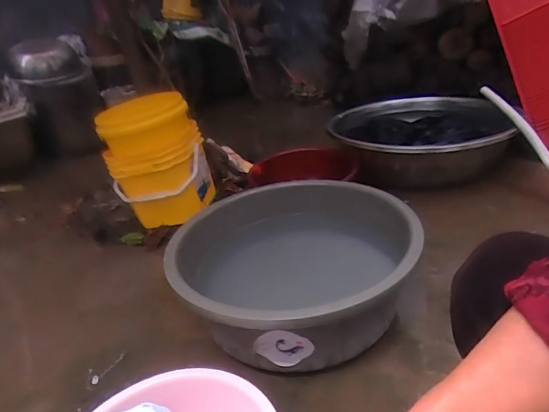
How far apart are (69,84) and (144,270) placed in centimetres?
124.5

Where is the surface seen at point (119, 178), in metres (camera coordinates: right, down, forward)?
(-0.438, -0.077, 1.146)

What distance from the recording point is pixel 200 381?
63.8cm

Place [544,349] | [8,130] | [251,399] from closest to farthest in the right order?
[544,349]
[251,399]
[8,130]

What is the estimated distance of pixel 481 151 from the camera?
1183 millimetres

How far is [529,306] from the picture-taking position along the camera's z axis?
0.278m

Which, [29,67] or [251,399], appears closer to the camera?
[251,399]

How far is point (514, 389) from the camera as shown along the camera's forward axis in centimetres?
26.1

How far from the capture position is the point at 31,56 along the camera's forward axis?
1.817m

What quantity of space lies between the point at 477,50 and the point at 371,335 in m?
1.146

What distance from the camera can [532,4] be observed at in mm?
1177

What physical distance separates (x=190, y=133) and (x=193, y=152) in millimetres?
57

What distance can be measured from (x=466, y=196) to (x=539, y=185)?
0.212m

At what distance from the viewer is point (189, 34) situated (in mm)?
2167

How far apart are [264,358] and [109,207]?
0.953 metres

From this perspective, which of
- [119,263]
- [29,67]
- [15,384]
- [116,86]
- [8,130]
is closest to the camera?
[15,384]

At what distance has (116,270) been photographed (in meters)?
1.148

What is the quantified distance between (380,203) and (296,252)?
23.3cm

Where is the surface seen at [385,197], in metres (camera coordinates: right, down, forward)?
(0.254, -0.019, 0.926)

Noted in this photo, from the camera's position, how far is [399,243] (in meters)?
0.903

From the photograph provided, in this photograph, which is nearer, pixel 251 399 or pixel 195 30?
pixel 251 399

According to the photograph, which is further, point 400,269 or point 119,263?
point 119,263

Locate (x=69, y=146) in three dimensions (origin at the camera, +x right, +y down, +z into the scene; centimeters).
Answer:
(-99.5, -28.7, 197.6)
